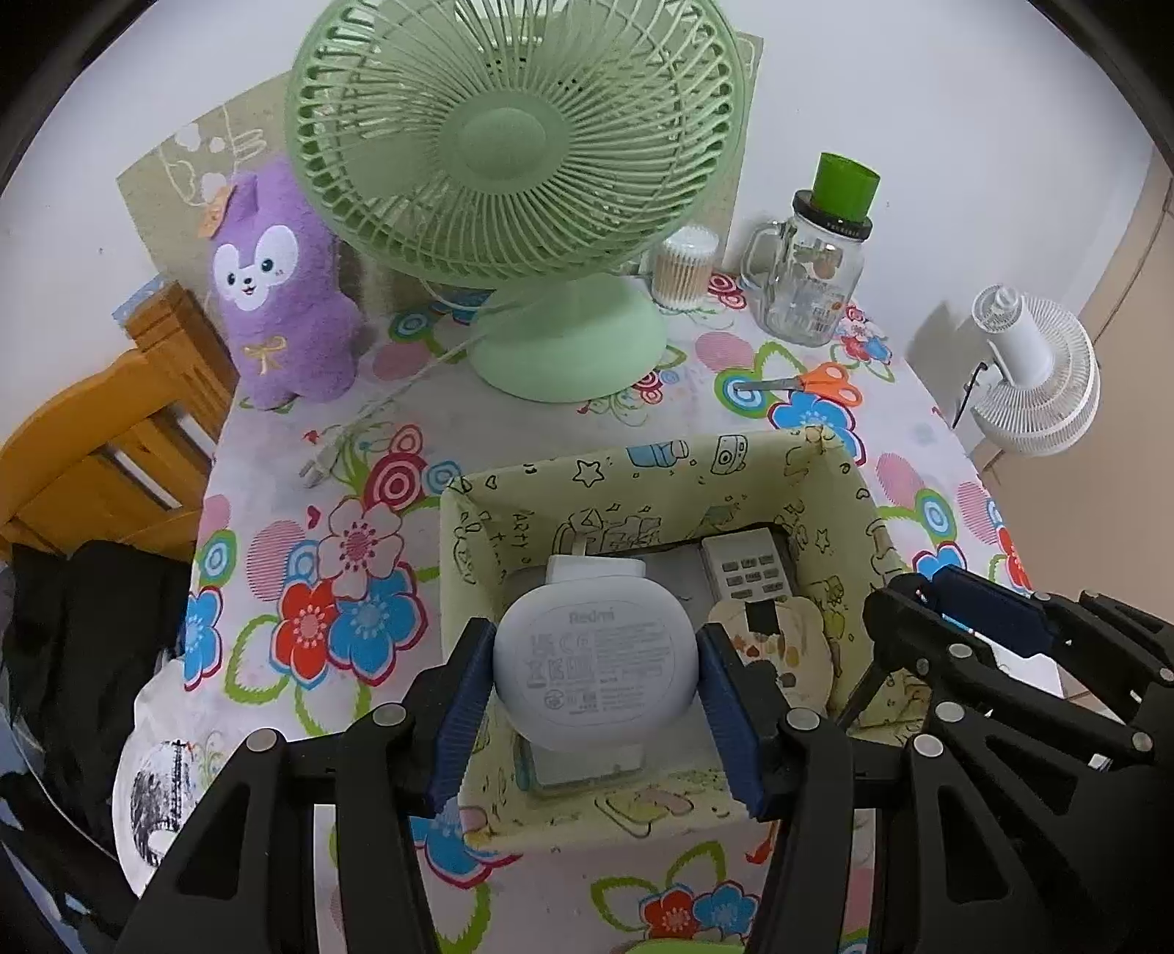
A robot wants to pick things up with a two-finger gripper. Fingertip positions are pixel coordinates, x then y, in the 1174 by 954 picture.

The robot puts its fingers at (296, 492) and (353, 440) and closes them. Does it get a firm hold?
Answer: No

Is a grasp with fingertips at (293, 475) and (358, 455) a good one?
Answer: Yes

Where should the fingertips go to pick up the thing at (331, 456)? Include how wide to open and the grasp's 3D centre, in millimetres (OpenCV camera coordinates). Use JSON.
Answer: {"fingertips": [[300, 461], [361, 451]], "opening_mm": 58, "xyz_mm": [-204, -44, 307]}

